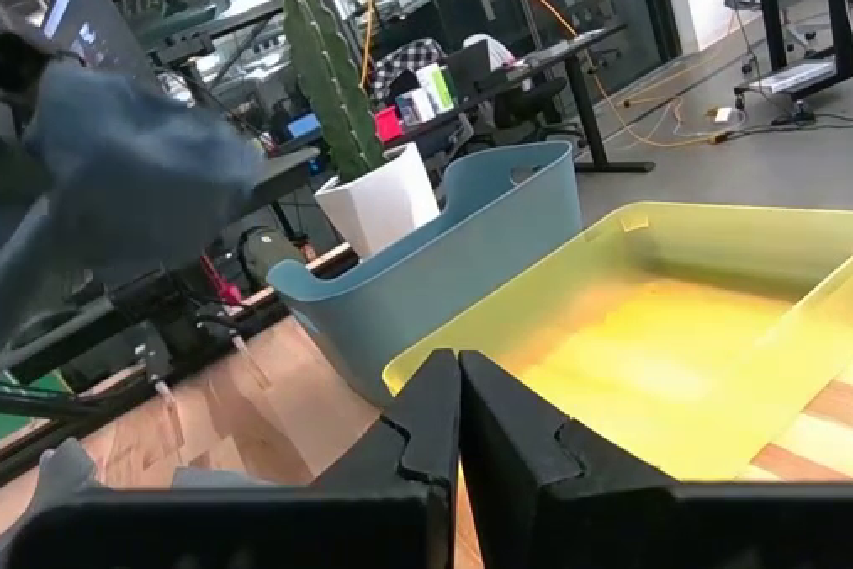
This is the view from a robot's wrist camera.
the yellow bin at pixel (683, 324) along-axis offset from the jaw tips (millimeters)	256
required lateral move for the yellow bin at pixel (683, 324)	right
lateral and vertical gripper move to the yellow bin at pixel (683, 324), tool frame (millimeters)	right by 182, down by 110
